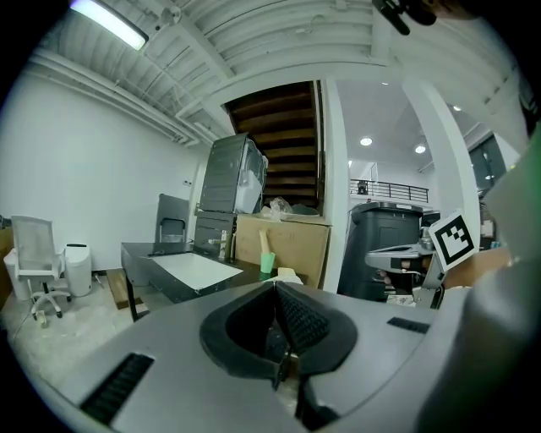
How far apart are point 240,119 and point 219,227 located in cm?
173.7

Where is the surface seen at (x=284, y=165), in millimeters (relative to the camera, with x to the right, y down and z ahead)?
(204, -872, 2059)

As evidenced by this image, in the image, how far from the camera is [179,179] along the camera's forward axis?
2.194m

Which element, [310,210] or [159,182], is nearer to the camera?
[310,210]

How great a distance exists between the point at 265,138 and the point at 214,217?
4.739 feet

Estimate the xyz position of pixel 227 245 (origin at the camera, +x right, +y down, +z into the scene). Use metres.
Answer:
(-0.272, 0.175, 0.747)

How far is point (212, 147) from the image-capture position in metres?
1.302

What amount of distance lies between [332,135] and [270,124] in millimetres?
1152

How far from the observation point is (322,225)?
57.6 centimetres

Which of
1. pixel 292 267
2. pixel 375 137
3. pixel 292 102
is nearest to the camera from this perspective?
pixel 292 267

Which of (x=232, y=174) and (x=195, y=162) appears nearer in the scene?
(x=232, y=174)

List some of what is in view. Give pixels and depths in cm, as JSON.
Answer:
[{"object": "table", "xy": [182, 271], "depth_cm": 44.9}]

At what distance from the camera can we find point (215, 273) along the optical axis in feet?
1.644

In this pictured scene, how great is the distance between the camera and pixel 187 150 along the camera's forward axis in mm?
2245

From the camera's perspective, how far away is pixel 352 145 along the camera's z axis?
13.962 ft

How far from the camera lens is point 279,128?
1.660 metres

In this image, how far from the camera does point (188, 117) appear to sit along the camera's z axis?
1598 mm

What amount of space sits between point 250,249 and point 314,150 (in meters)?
1.691
